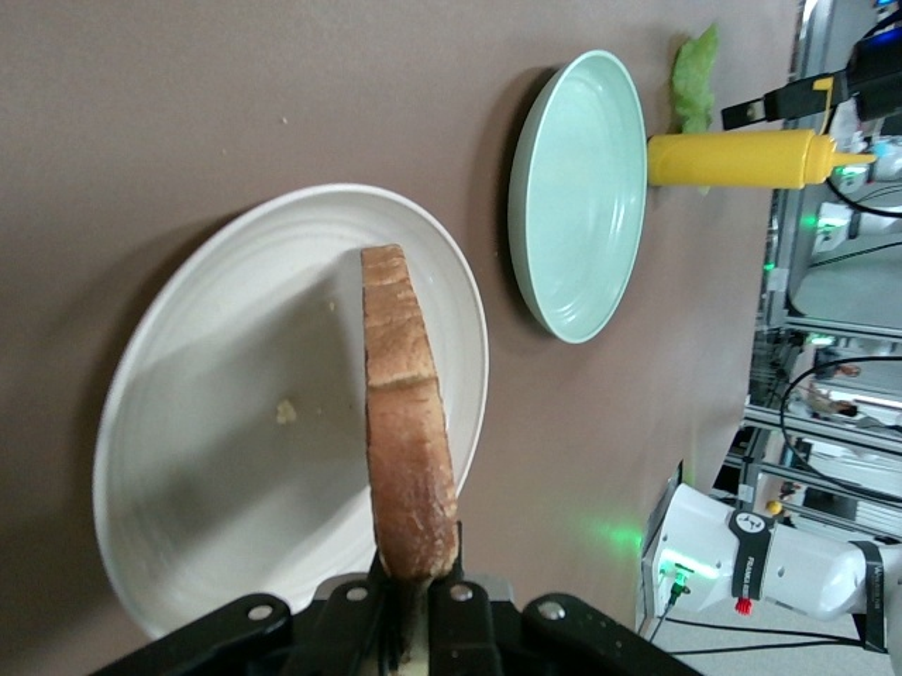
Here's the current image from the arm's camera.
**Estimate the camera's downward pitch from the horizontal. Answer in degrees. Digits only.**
36

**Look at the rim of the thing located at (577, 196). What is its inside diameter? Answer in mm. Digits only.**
191

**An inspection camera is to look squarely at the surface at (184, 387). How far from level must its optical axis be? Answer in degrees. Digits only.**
80

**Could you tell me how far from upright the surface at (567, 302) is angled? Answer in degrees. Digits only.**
73

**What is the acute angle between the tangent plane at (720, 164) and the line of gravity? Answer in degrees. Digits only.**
0

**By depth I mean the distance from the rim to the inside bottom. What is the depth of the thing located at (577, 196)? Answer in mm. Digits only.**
20

